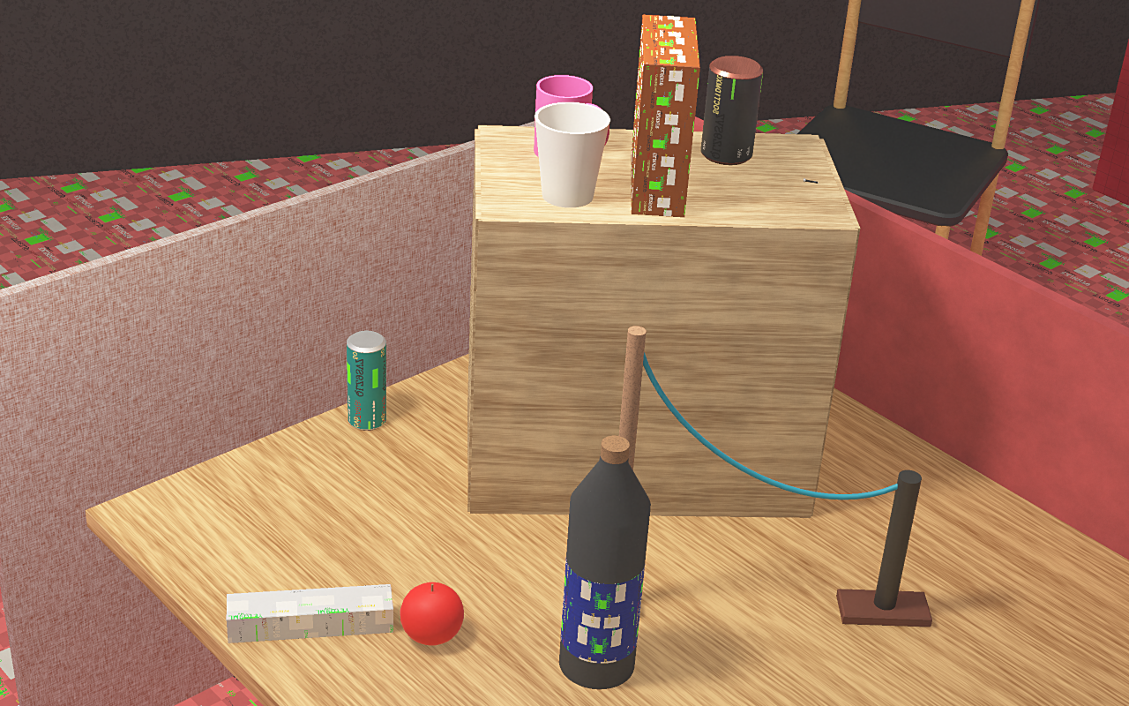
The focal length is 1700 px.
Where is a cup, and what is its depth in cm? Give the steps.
Pixel: (570, 152)
Edges: (572, 102), (572, 207)
Size in pixels = 207 - 102 = 105 px
True size ≈ 12.7 cm
Distance = focal length × true size / size in pixels = 1700 × 12.7 / 105 = 205.6 cm
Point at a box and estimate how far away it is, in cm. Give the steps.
Pixel: (664, 116)
Edges: (657, 216), (673, 17)
Size in pixels = √((673 - 657)² + (216 - 17)²) = 200 px
True size ≈ 23.6 cm
Distance = focal length × true size / size in pixels = 1700 × 23.6 / 200 = 200.6 cm
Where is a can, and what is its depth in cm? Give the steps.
Pixel: (731, 109)
Edges: (725, 164), (737, 57)
Size in pixels = √((737 - 725)² + (164 - 57)²) = 108 px
True size ≈ 13.3 cm
Distance = focal length × true size / size in pixels = 1700 × 13.3 / 108 = 209.4 cm
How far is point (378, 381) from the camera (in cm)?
229.4
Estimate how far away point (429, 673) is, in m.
1.935
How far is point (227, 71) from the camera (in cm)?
443.7
